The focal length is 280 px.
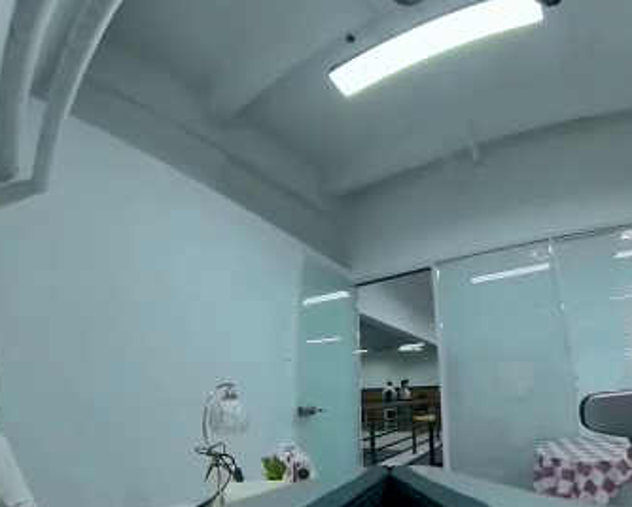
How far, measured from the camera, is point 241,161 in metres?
2.593

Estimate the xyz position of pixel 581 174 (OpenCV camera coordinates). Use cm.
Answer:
(222.0, -85.4, 188.4)

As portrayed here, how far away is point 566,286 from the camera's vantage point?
1682mm

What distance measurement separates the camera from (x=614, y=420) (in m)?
0.080

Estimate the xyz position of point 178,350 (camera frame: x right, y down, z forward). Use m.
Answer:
(-0.799, 0.511, 1.545)

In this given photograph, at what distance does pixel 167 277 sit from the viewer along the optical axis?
5.451 feet

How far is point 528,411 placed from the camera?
1.481m

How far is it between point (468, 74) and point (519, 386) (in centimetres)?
252.6

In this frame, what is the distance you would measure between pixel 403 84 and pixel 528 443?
3015 mm

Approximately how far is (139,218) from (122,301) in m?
0.491

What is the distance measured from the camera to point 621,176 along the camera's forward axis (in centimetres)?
162.9

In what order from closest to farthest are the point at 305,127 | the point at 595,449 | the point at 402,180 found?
the point at 595,449 → the point at 305,127 → the point at 402,180

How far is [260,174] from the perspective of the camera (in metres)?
2.732

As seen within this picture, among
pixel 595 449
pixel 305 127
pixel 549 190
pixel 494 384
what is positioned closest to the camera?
pixel 595 449

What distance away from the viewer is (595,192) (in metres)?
1.758

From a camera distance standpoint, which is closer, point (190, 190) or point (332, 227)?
point (190, 190)

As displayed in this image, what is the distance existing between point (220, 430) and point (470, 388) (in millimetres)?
1943

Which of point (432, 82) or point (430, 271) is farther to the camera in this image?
point (430, 271)

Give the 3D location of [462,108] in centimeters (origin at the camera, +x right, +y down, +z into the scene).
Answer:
(122.0, -136.7, 233.0)

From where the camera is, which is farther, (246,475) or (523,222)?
(523,222)

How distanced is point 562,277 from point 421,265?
128.1cm

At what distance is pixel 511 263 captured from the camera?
2.062 meters

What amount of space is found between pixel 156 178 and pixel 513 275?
2692 mm
